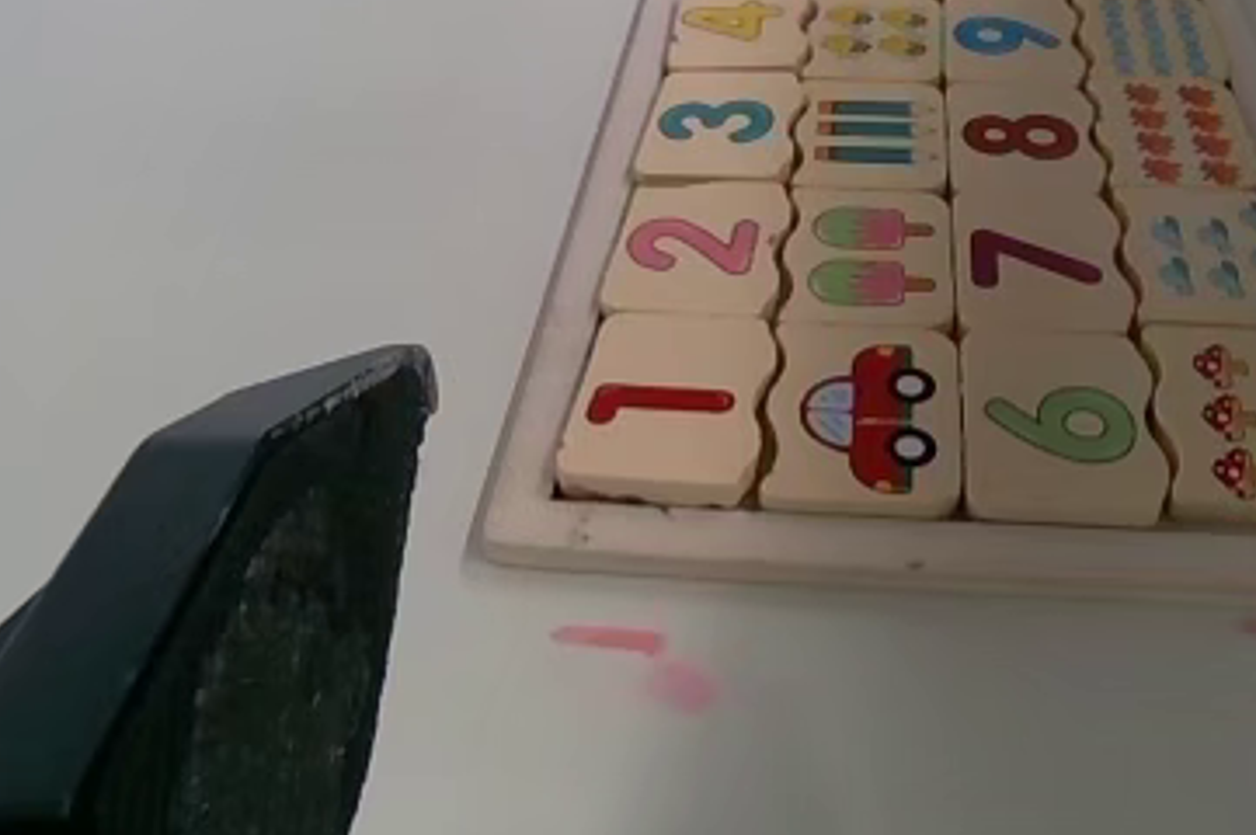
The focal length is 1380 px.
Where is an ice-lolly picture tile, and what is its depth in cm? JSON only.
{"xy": [861, 408], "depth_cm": 20.2}
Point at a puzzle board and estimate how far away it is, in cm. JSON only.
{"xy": [948, 287], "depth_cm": 22.3}
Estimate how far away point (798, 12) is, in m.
0.29
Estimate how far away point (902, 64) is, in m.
0.28
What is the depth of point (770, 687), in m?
0.17
